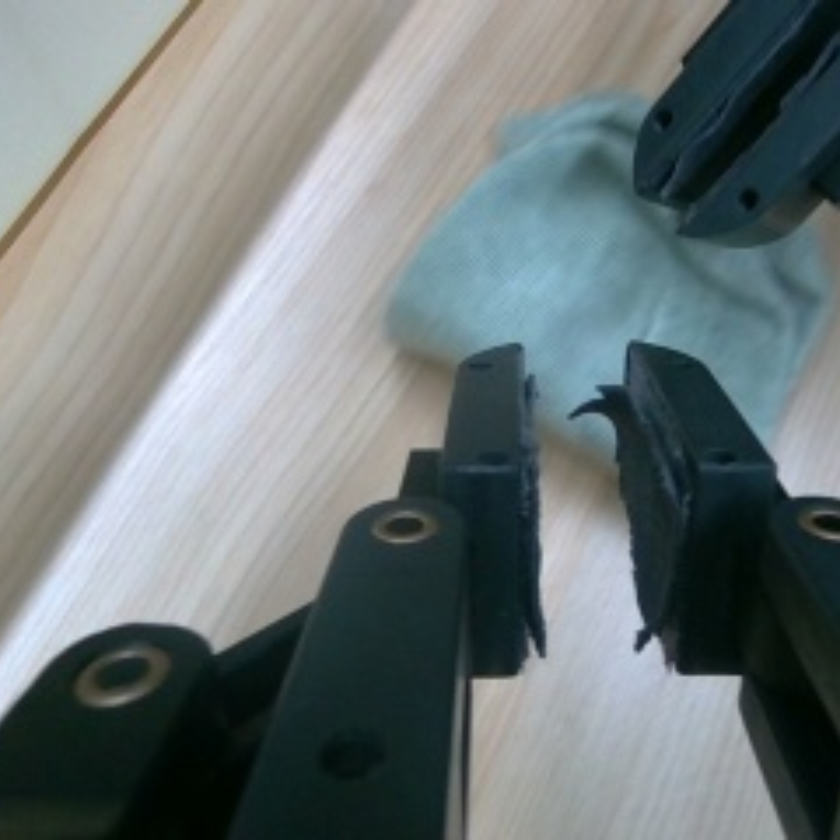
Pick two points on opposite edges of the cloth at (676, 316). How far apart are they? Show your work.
True size ≈ 8.6 cm
Endpoints: (466, 189), (792, 387)
Size in the image = sqrt((792 - 466)^2 + (387 - 189)^2) = 381 px
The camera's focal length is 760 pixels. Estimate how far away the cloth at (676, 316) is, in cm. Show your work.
Distance from the camera = focal length * true size / size in the image = 760 * 8.6 / 381 = 17.2 cm
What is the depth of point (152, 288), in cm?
15.9
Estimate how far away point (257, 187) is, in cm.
16.9
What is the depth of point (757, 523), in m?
0.08
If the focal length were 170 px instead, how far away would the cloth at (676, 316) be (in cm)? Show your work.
Distance from the camera = focal length * true size / size in the image = 170 * 8.6 / 381 = 3.8 cm
